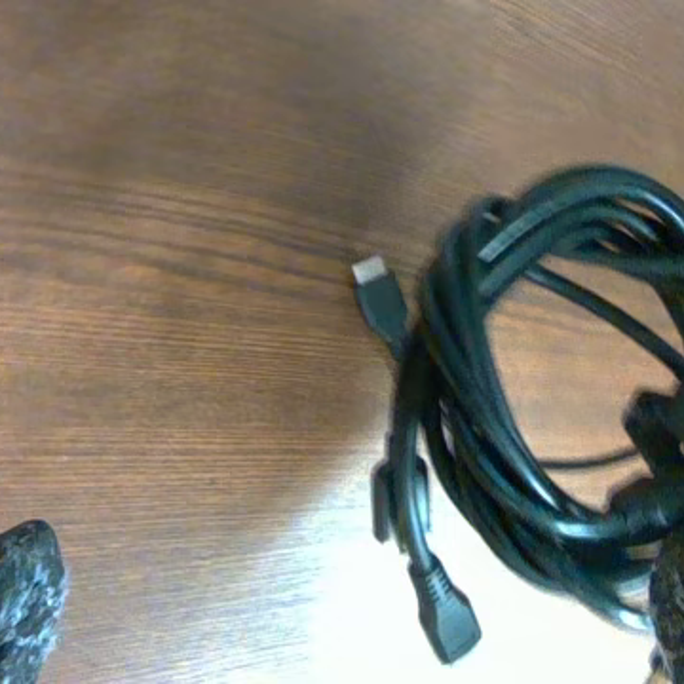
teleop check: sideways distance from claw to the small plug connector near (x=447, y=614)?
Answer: Right by 2.3 cm.
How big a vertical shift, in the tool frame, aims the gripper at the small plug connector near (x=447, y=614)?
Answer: Down by 7.5 cm.
